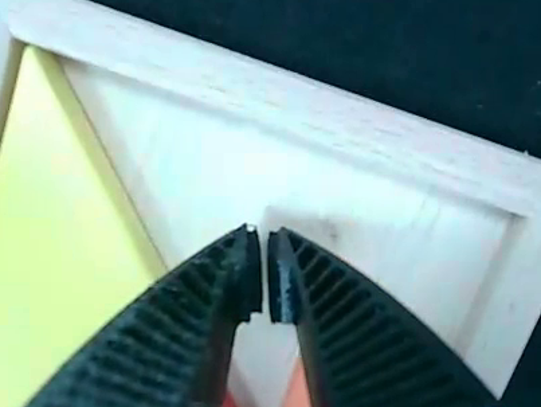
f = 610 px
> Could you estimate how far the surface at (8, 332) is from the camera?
14.1 cm
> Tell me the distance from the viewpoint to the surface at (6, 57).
12.5 cm
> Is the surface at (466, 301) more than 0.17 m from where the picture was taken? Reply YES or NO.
NO
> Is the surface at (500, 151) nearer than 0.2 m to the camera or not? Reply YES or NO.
YES
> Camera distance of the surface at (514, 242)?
12.7 cm
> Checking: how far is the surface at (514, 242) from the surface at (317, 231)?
4.1 cm
